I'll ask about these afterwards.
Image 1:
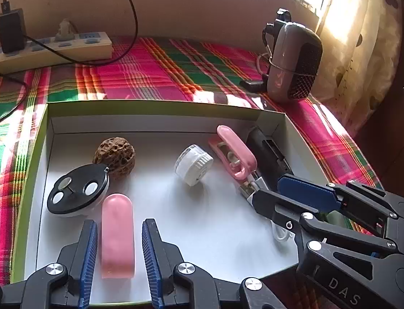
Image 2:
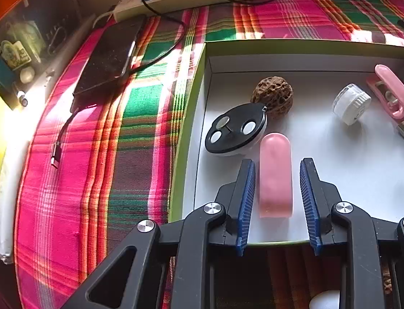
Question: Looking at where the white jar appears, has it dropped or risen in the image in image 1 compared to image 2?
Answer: dropped

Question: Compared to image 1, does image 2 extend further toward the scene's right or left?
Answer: left

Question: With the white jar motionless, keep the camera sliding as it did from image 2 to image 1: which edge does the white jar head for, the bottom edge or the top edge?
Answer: the bottom edge

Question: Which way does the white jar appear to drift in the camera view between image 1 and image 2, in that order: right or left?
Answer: right

